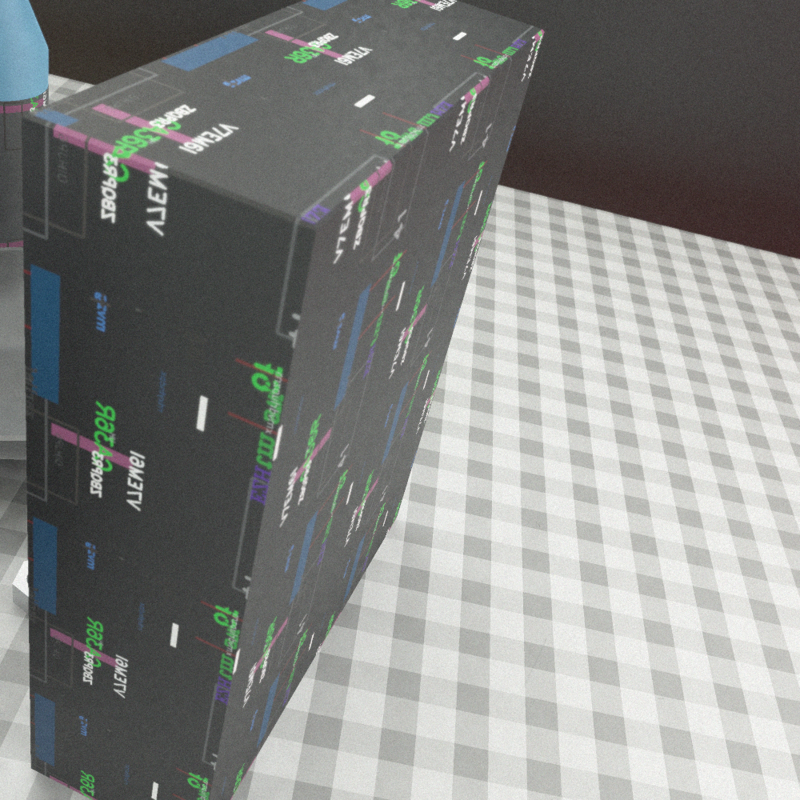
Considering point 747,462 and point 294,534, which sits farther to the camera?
point 747,462

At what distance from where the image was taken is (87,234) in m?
0.186

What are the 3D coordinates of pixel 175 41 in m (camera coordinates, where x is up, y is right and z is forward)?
(0.300, -0.187, 0.809)

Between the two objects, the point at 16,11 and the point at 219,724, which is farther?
the point at 16,11

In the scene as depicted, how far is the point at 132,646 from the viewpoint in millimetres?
251

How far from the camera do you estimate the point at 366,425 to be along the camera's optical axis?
0.279 meters

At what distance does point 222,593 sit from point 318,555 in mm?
64

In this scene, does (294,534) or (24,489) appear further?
(24,489)

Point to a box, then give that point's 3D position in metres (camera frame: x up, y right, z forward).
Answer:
(238, 362), at (0.007, -0.032, 0.189)

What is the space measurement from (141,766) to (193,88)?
0.190m

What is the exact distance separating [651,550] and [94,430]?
1.012 feet

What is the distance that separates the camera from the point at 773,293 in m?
0.705

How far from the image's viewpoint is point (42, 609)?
0.844 feet

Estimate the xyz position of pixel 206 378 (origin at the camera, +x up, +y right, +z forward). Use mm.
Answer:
(4, -39, 195)

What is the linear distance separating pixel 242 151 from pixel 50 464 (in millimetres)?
91

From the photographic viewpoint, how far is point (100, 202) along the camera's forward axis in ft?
0.595

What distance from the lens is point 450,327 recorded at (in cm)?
35.9

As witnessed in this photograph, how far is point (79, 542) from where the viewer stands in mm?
237
